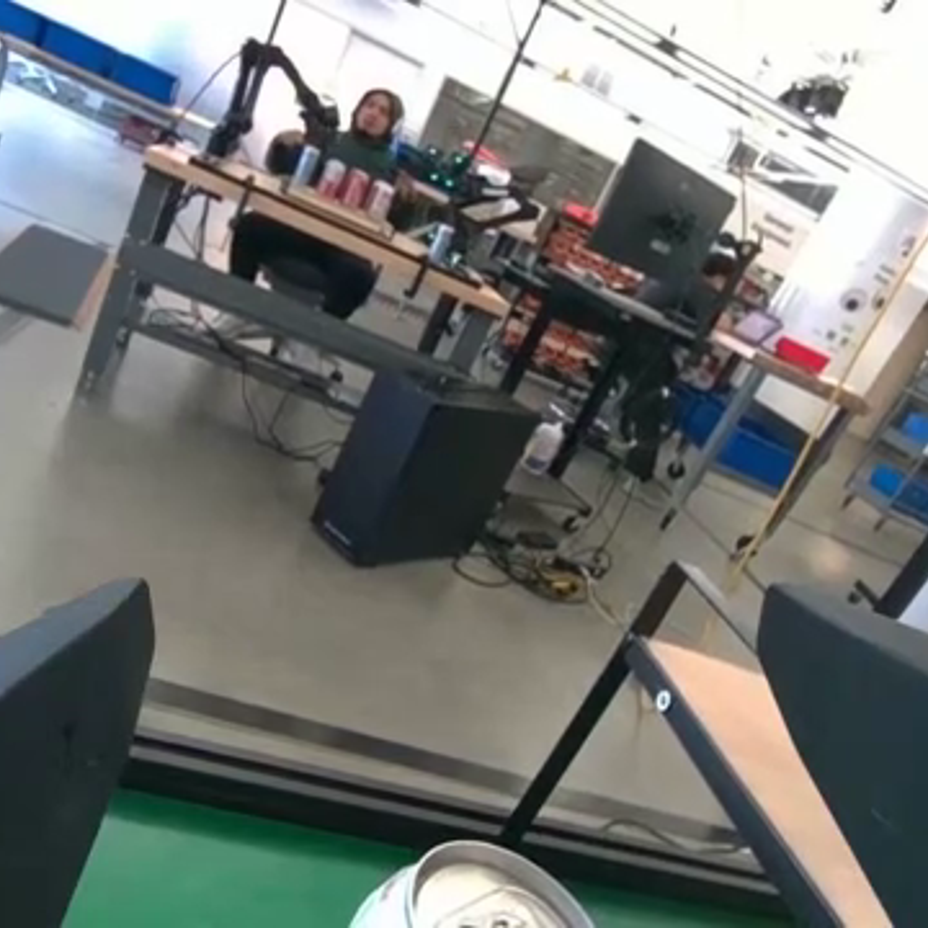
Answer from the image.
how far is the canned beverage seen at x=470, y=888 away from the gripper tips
Around 300 mm, I'd say.
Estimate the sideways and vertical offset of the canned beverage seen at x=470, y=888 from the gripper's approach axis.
Go 27 mm to the right and 237 mm down.
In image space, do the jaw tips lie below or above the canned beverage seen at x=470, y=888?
The jaw tips appear above the canned beverage seen at x=470, y=888 in the 2D image.
